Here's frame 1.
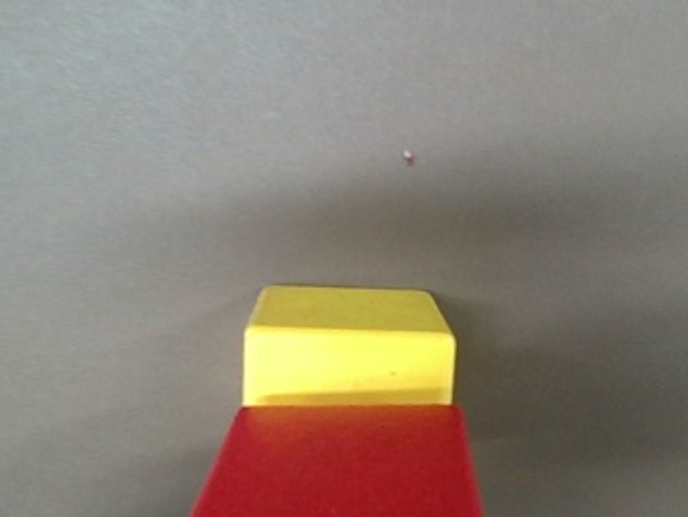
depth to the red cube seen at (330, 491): 134 millimetres
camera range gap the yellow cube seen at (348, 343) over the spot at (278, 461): 30 millimetres
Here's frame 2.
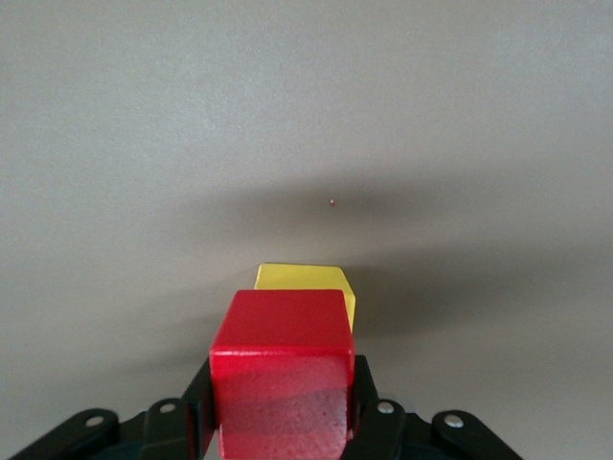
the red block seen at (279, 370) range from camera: 128 millimetres
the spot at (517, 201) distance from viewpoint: 226 millimetres
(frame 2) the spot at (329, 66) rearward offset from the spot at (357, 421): 81 millimetres
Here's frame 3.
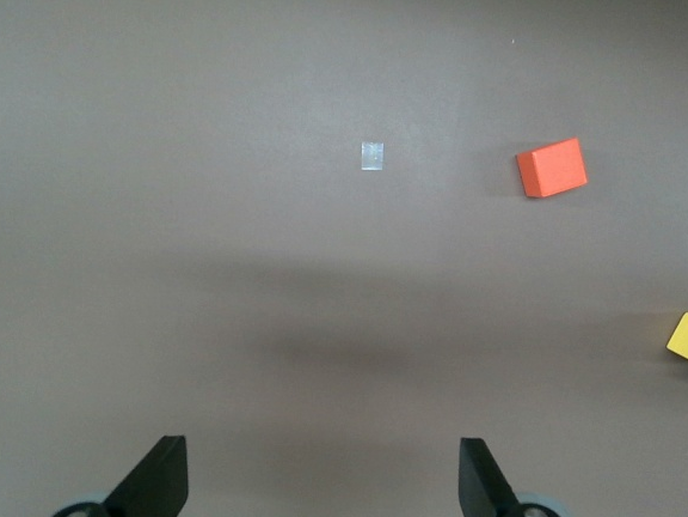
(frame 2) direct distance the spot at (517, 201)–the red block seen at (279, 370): 182 millimetres
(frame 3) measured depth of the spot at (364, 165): 528 millimetres
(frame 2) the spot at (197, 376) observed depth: 137 millimetres
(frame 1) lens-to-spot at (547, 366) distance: 235 millimetres
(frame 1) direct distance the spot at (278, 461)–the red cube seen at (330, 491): 15 millimetres
